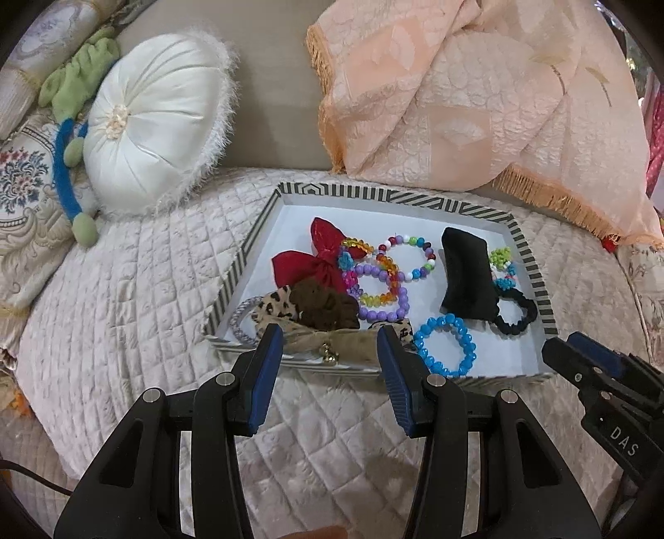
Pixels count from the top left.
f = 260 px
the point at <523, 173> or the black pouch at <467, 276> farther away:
The point at <523, 173>
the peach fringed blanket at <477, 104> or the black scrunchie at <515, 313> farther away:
The peach fringed blanket
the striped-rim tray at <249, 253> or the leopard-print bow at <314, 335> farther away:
The striped-rim tray
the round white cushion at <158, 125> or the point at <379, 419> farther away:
The round white cushion at <158, 125>
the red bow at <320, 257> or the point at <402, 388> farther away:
The red bow at <320, 257>
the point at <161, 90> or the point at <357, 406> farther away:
The point at <161, 90>
